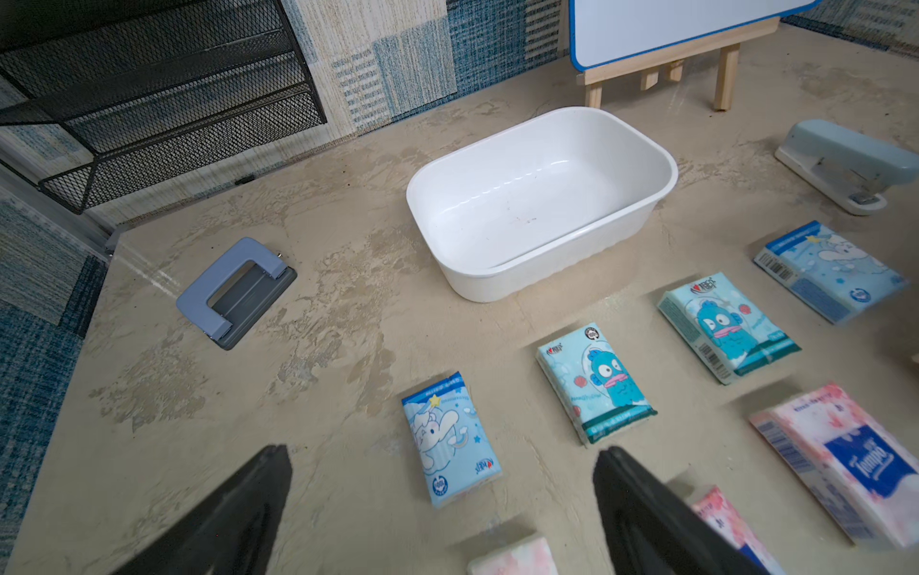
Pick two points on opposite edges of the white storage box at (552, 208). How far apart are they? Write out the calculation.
Actual size ≈ 16.0 cm
Edges: (514, 126), (578, 262)
Size in the image = √((578 − 514)² + (262 − 126)²) = 150 px
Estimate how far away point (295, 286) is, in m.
0.372
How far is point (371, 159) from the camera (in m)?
0.490
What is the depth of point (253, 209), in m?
0.470
